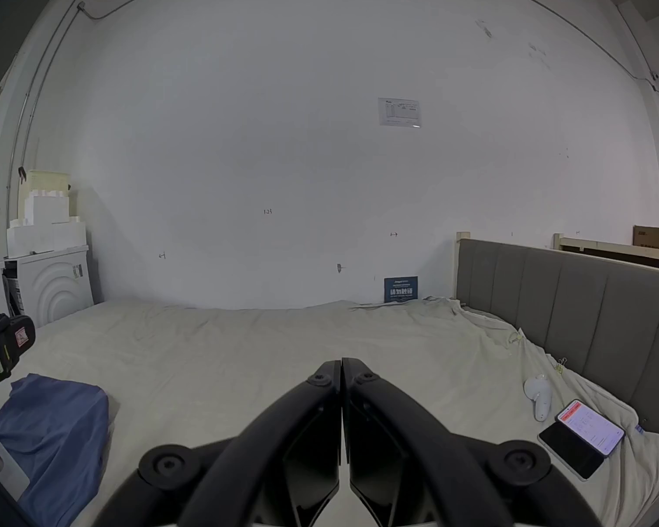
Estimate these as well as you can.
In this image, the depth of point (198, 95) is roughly 42.0 inches.
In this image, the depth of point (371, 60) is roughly 40.9 inches.
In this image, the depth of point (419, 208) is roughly 46.1 inches.
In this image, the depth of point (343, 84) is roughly 42.0 inches.
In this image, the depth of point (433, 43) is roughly 39.4 inches.
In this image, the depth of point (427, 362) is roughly 23.9 inches.
